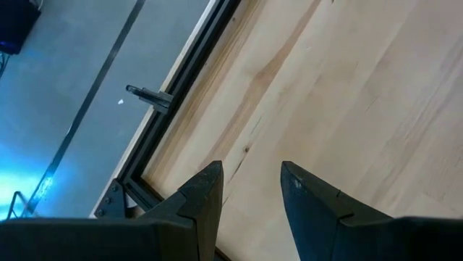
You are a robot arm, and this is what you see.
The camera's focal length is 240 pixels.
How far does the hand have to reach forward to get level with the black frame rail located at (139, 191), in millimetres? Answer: approximately 162 millimetres
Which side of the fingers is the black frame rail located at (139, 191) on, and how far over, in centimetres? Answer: left: 13.3 centimetres
